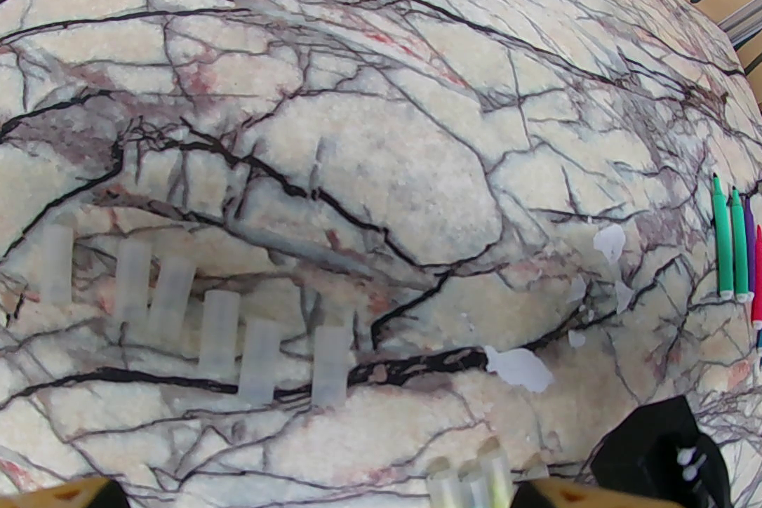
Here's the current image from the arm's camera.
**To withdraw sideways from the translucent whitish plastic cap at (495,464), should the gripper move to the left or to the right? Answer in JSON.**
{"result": "left"}

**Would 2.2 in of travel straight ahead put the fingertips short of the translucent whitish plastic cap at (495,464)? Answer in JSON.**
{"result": true}

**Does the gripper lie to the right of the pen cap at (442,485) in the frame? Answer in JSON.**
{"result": false}

